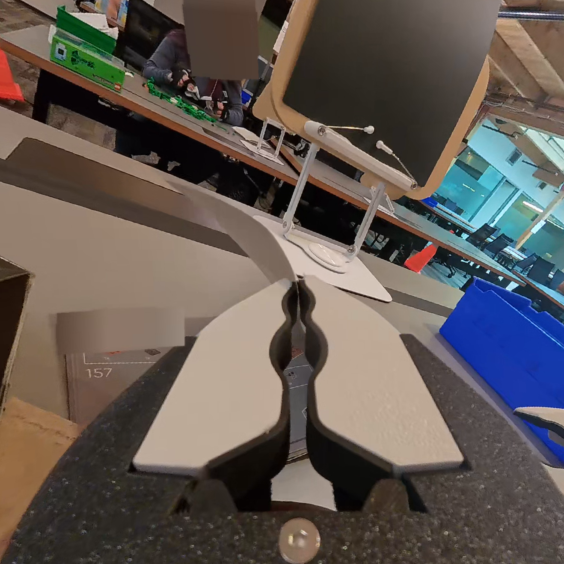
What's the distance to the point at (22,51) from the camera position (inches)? ~49.3 inches.
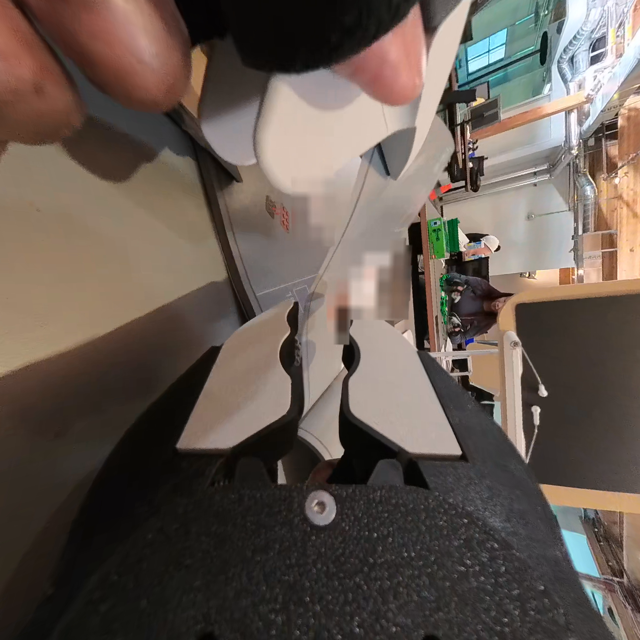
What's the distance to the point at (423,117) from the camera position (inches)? ~3.2 inches.
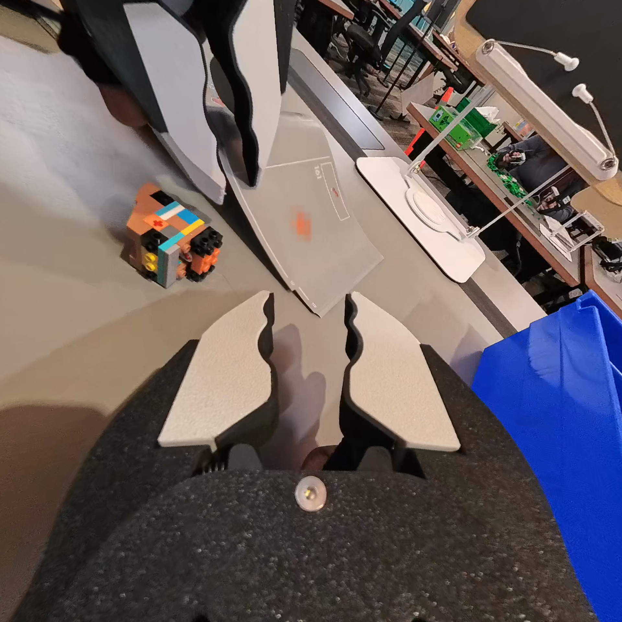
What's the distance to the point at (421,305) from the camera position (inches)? ~11.0 inches.
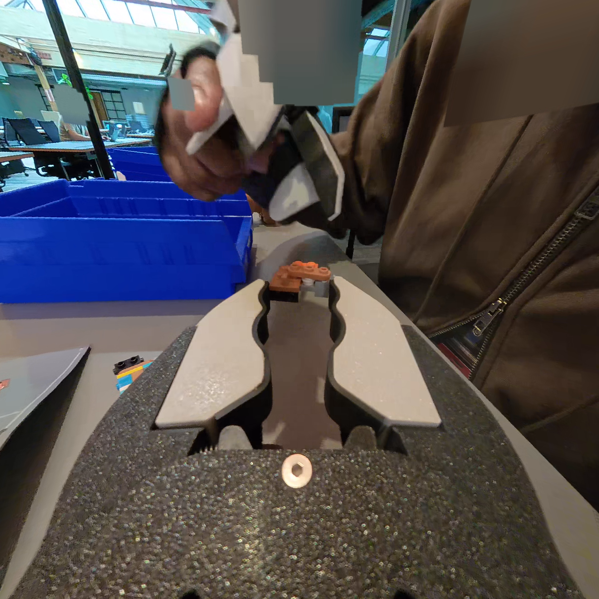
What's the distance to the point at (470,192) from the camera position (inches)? ~9.2 inches.
